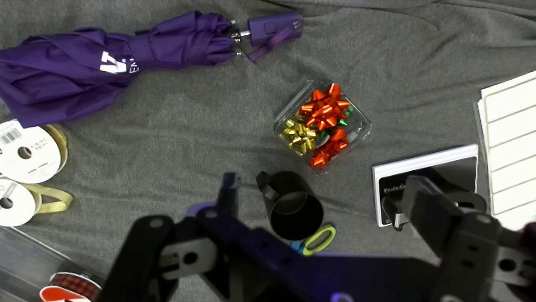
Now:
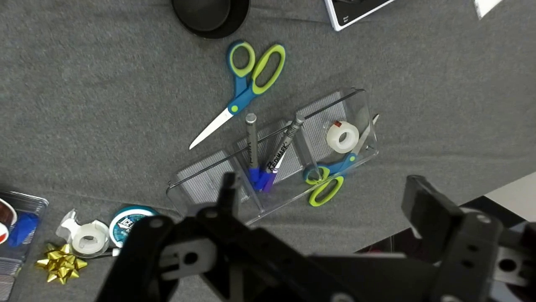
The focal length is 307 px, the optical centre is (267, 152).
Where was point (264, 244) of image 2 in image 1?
on the gripper
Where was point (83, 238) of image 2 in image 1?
out of view
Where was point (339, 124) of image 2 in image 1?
hidden
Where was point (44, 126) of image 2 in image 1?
hidden
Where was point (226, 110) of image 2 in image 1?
hidden
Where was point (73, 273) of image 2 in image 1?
out of view
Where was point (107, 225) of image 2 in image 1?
out of view
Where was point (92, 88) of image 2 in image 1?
hidden
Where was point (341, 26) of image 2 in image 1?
[383, 222]
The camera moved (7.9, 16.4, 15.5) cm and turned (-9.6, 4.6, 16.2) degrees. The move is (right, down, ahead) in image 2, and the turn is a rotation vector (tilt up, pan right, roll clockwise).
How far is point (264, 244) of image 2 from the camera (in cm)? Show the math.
Match in image 1: it moves with the camera, so can't triangulate
Depth ≈ 9.1 cm
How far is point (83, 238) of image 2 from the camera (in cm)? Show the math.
Match in image 1: out of view, so can't triangulate
Depth ≈ 48.8 cm
